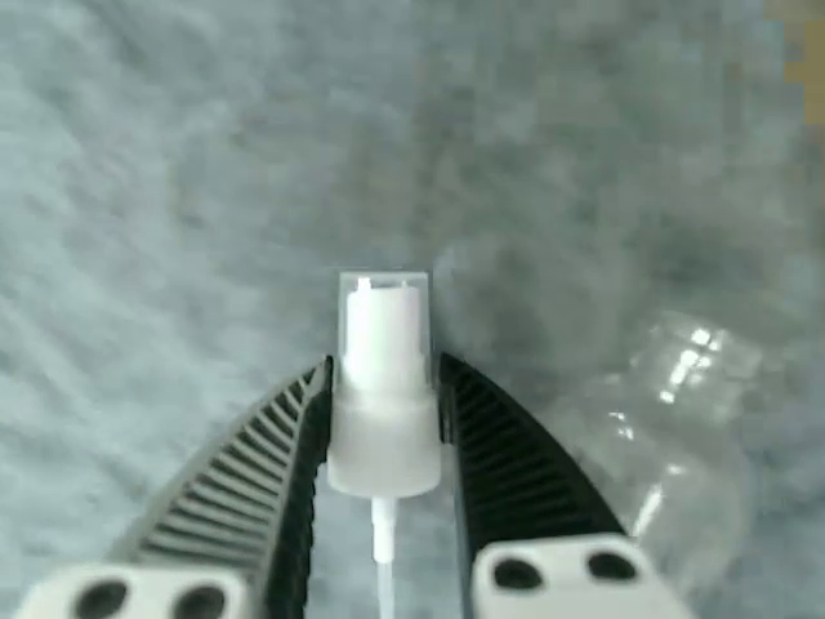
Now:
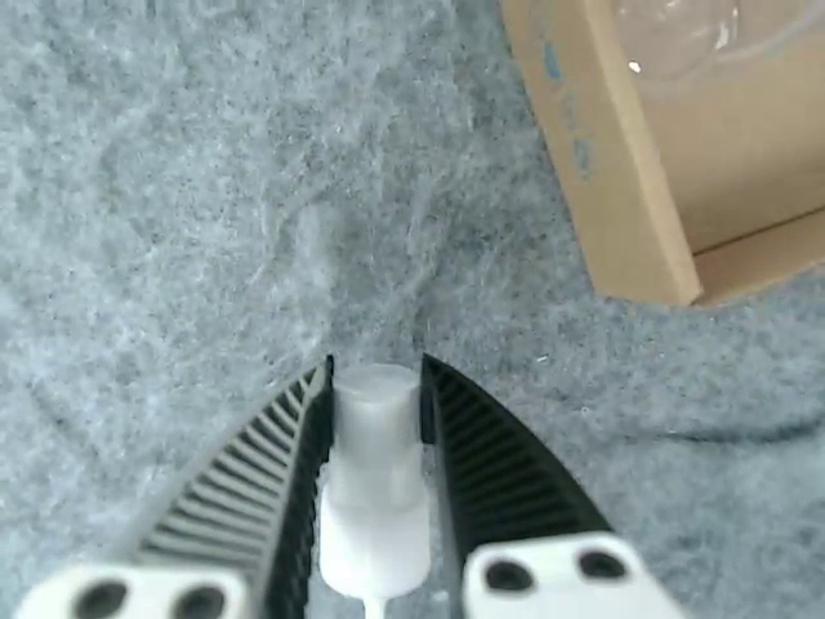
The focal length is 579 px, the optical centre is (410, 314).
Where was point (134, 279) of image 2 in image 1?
[218, 331]
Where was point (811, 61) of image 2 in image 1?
out of view
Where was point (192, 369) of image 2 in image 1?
hidden
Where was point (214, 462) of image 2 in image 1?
on the gripper
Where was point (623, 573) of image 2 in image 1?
on the gripper
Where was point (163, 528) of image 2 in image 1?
on the gripper
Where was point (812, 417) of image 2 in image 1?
out of view
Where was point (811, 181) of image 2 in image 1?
out of view
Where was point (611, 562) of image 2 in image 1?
on the gripper
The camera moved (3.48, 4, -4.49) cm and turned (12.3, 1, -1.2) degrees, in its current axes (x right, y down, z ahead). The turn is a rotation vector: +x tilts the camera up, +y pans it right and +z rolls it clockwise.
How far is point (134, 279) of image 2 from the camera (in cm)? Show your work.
Match in image 1: (218, 331)
Lens distortion: small
Without the rotation = (218, 331) rotated by (-12.3, -1, 1.2) degrees = (199, 454)
Parallax in y = 454 - 279 = 175 px
Pixels from centre = 454 - 314 = 140 px
Depth = (focal length * move down - pixels from centre * move ahead) / parallax = (579 * 4 - 140 * (-4.49)) / 175 = (2316 - (-628.6)) / 175 = 2944.6 / 175 = 16.8 cm
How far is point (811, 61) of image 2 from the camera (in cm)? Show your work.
Match in image 1: out of view, so can't triangulate
Estimated depth: about 16.3 cm
